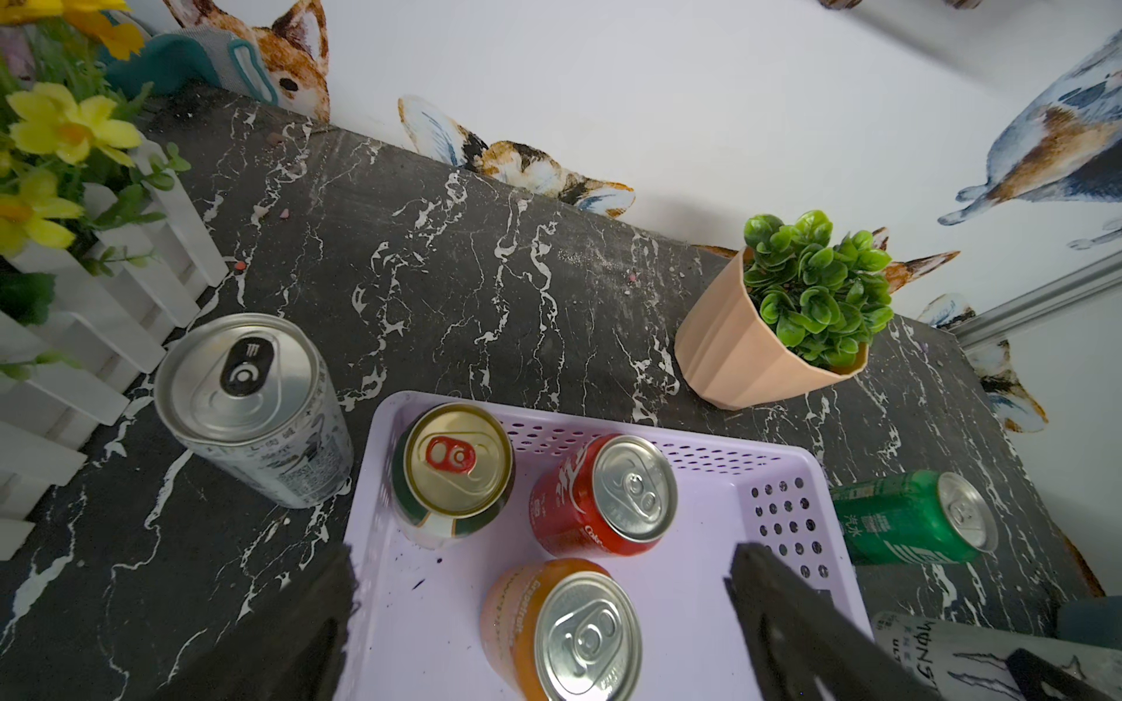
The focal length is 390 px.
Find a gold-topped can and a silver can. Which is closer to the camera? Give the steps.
Gold-topped can: pixel (453, 454), depth ~ 19.9 cm
Silver can: pixel (247, 405), depth ~ 15.5 cm
Depths: 15.5 < 19.9
Answer: silver can
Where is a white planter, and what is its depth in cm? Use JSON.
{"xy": [111, 322], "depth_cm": 23.0}
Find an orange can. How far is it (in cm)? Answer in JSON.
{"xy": [558, 621], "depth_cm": 18.3}
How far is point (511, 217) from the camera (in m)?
0.45
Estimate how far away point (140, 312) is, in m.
0.25
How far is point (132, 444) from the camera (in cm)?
25.1
